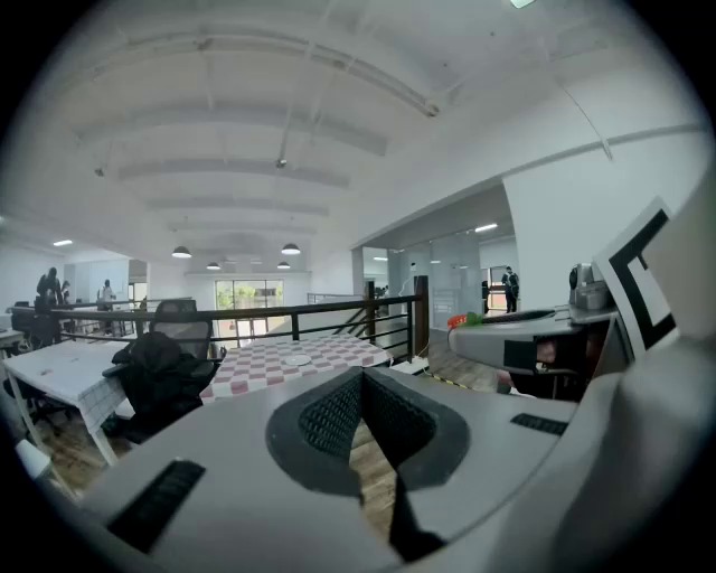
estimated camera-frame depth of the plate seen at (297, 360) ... 0.90 meters
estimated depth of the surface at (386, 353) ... 1.02 meters
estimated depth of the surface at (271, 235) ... 5.68 meters
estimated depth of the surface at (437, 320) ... 3.98 meters
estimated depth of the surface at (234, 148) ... 2.09 meters
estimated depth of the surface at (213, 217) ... 3.92 meters
